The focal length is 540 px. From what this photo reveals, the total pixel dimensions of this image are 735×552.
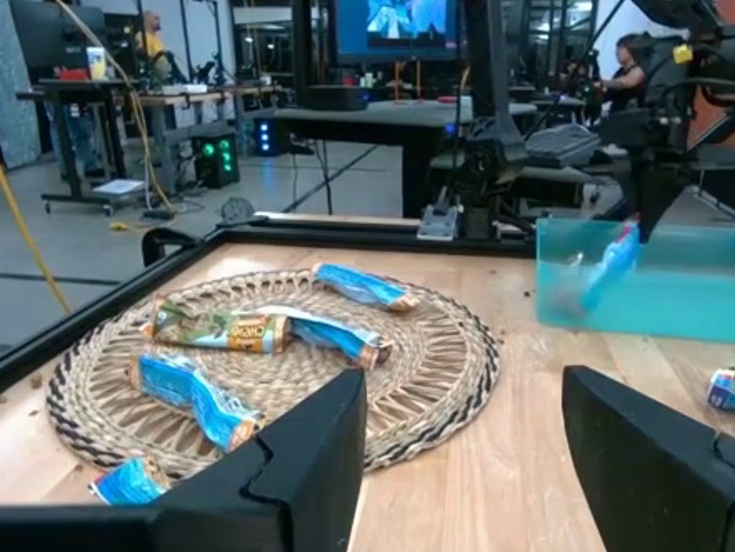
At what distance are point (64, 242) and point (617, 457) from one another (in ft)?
13.89

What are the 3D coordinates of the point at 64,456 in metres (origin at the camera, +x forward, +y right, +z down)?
(0.370, -0.200, 0.120)

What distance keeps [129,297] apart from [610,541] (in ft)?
1.95

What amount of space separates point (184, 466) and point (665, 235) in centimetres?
58.7

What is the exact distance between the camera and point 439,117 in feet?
3.92

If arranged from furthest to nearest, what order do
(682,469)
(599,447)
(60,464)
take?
1. (60,464)
2. (599,447)
3. (682,469)

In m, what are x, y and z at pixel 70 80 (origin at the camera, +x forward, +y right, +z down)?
(3.783, -1.972, -1.302)

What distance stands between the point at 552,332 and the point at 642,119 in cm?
22.0

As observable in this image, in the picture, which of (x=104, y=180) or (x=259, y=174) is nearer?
(x=104, y=180)

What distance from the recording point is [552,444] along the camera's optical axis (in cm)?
36.2

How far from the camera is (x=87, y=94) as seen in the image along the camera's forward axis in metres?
3.85

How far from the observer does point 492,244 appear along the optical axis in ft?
2.43

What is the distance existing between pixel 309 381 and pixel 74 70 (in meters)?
4.23

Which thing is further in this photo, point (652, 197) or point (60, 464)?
point (652, 197)

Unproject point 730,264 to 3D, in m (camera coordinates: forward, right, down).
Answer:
(0.612, 0.437, -0.014)

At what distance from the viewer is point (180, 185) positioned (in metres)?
5.00

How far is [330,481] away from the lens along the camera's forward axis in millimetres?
77

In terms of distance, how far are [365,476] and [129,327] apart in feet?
1.00

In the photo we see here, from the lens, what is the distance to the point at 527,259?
0.73 meters

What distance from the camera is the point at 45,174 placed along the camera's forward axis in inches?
219.87

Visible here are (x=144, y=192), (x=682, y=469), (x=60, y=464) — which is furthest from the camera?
(x=144, y=192)

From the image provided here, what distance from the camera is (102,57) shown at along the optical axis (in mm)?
3779

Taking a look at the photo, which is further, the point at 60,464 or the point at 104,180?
the point at 104,180
